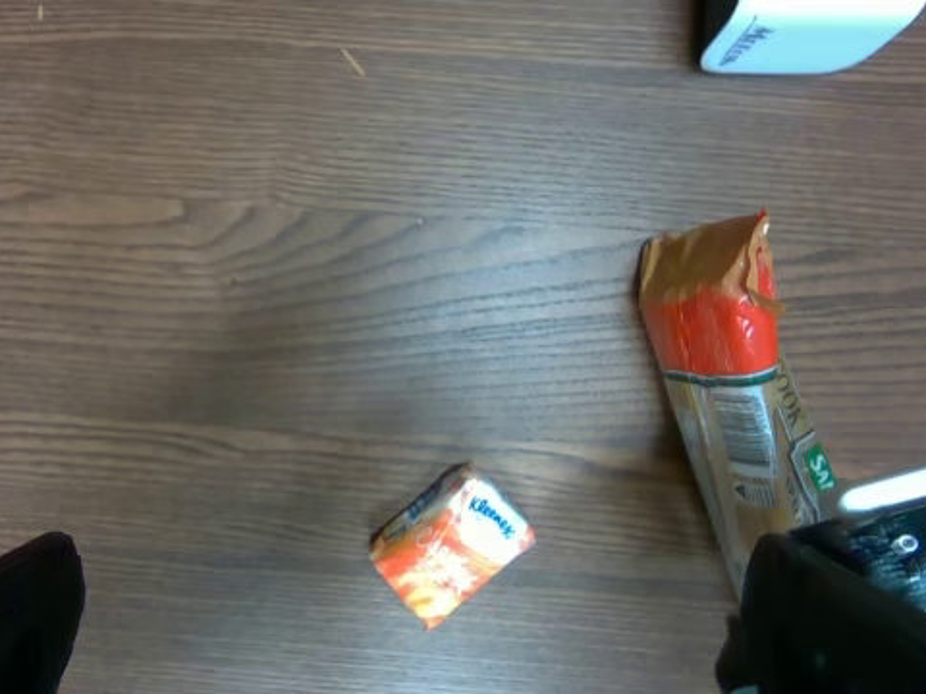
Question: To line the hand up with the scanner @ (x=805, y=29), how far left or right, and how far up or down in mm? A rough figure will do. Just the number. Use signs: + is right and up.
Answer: (196, 79)

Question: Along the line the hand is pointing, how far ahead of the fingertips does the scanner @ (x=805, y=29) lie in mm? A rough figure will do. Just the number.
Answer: 270

